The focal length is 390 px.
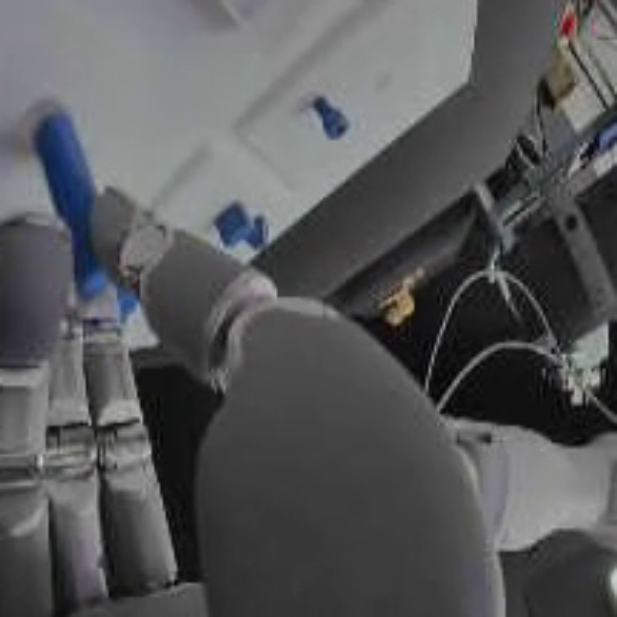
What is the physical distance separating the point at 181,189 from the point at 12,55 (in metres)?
0.121

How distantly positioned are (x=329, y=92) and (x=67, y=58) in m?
0.140

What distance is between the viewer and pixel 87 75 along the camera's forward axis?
0.376 feet

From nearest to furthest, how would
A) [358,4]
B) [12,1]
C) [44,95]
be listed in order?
[12,1]
[44,95]
[358,4]

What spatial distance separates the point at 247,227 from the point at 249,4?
0.122 meters

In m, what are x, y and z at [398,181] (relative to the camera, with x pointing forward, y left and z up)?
(0.435, -0.104, 0.113)

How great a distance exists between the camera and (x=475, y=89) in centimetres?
33.8

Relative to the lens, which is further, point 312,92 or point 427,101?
point 427,101

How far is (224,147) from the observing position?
0.201 m

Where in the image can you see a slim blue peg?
[61, 172]

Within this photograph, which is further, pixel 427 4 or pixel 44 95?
pixel 427 4

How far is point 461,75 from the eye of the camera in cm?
29.3

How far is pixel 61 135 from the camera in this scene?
0.351 ft

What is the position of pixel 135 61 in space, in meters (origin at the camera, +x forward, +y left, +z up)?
(0.125, 0.059, 0.077)

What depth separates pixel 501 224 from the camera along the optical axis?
1.162 metres

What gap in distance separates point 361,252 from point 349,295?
34.09 inches

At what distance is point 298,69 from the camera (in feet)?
0.603

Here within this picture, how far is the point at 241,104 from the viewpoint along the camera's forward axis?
18.4 centimetres
